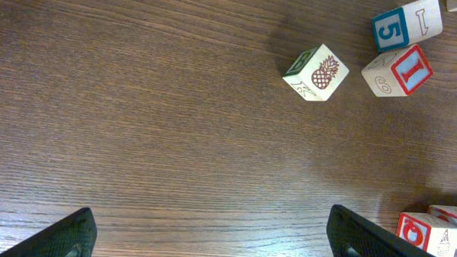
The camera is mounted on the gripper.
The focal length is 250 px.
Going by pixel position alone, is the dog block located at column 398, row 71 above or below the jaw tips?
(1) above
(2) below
(1) above
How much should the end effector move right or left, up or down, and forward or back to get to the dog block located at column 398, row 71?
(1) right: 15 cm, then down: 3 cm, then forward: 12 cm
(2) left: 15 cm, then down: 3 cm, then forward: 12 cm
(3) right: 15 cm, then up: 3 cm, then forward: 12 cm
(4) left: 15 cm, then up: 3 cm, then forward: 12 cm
(3) right: 15 cm, then up: 3 cm, then forward: 12 cm
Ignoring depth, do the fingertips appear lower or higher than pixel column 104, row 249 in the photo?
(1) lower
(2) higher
(2) higher
